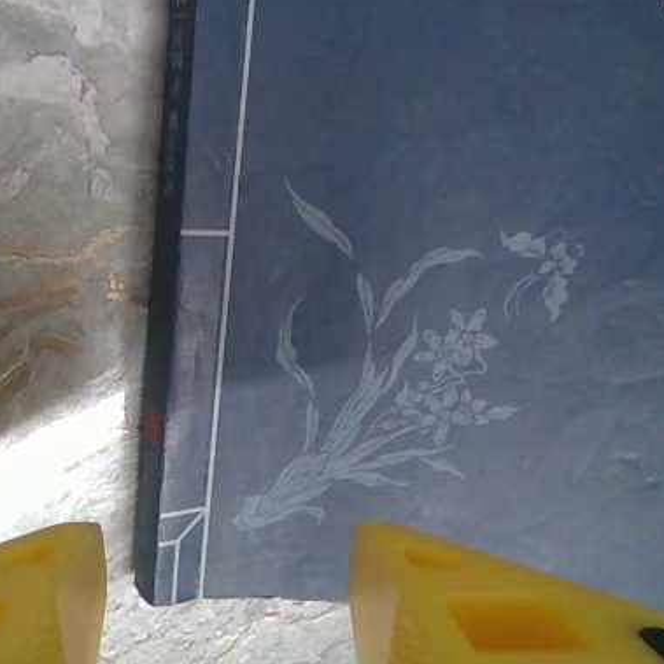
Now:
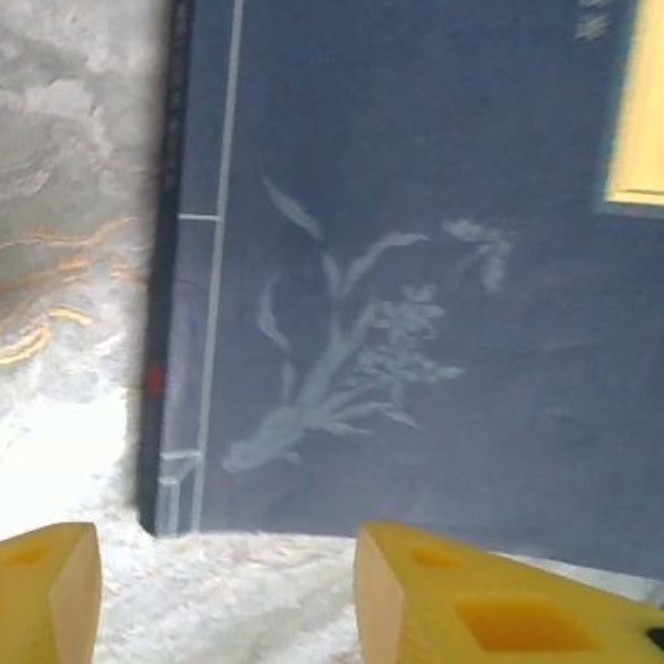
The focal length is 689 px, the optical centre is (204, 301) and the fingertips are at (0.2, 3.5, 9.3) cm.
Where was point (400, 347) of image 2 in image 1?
[444, 384]
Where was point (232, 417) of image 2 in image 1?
[244, 467]
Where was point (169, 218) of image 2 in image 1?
[168, 234]
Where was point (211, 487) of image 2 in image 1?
[218, 548]
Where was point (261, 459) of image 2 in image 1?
[279, 515]
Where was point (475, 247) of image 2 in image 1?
[536, 265]
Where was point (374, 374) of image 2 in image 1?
[413, 415]
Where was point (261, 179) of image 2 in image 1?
[283, 184]
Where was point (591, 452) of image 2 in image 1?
[662, 503]
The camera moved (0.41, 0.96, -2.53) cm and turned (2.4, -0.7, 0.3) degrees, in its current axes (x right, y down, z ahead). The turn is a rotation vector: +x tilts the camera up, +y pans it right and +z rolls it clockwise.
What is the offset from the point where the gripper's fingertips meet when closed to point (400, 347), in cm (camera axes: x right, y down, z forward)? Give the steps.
Match in image 1: (444, 384)
Lens distortion: small
With the camera's turn undone = (444, 384) rotated by (-2.4, 0.7, -0.3) degrees = (455, 413)
Parallax in y = 413 - 347 = 66 px
Pixels from centre = 413 - 301 = 112 px
Depth = (focal length * move down - pixels from centre * move ahead) / parallax = (689 * 0.96 - 112 * (-2.53)) / 66 = (661.44 - (-283.36)) / 66 = 944.8 / 66 = 14.3 cm
Right of the camera = (x - centre x) * depth / focal length = (400 - 204) * 14.3 / 689 = 4.1 cm
Down from the camera = (y - centre y) * depth / focal length = (347 - 301) * 14.3 / 689 = 1.0 cm
Offset = (right, down, depth) - fingertips = (4.1, 1.0, 14.3) - (0.2, 3.5, 9.3) = (3.9, -2.5, 5.0) cm
Would the fingertips close on that exact spot? no
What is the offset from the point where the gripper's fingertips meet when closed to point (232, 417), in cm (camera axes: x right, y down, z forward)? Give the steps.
Match in image 1: (244, 467)
Lens distortion: small
With the camera's turn undone = (244, 467) rotated by (-2.4, 0.7, -0.3) degrees = (254, 498)
Parallax in y = 498 - 417 = 81 px
Pixels from centre = 498 - 301 = 197 px
Depth = (focal length * move down - pixels from centre * move ahead) / parallax = (689 * 0.96 - 197 * (-2.53)) / 81 = (661.44 - (-498.41)) / 81 = 1159.85 / 81 = 14.3 cm
Right of the camera = (x - centre x) * depth / focal length = (232 - 204) * 14.3 / 689 = 0.6 cm
Down from the camera = (y - centre y) * depth / focal length = (417 - 301) * 14.3 / 689 = 2.4 cm
Offset = (right, down, depth) - fingertips = (0.6, 2.4, 14.3) - (0.2, 3.5, 9.3) = (0.4, -1.1, 5.0) cm
Would the fingertips close on that exact spot? no
